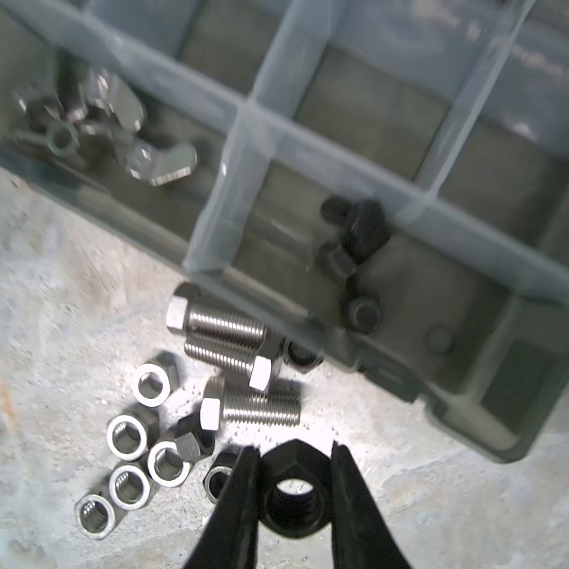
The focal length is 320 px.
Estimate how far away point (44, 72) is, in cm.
16.9
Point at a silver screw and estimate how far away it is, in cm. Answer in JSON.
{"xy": [231, 406], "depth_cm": 16.2}
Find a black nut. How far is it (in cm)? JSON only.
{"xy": [294, 516], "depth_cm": 8.9}
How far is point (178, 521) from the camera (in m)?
0.183
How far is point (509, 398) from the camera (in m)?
0.137
